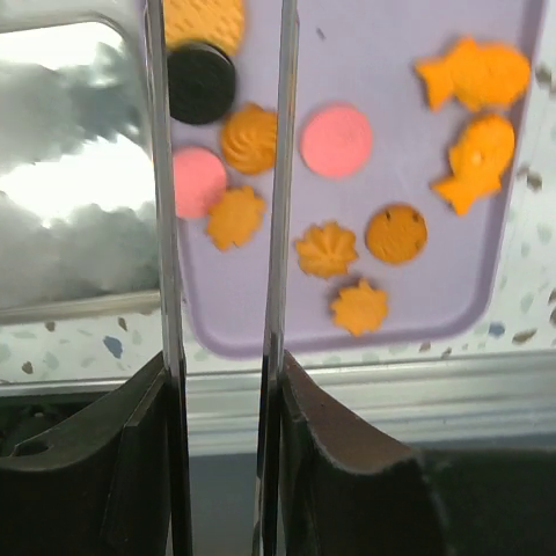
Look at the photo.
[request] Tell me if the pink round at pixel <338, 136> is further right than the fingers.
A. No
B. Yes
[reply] B
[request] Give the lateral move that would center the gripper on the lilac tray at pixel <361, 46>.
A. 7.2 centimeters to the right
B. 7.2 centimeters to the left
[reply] A
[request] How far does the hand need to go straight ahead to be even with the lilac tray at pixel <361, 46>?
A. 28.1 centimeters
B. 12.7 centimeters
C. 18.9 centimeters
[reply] C
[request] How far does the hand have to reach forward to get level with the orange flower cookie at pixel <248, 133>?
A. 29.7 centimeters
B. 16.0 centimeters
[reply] B
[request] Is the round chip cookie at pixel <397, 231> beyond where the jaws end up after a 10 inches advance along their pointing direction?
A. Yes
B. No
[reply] B
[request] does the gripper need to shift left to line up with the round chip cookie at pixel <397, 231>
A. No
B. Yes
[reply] A
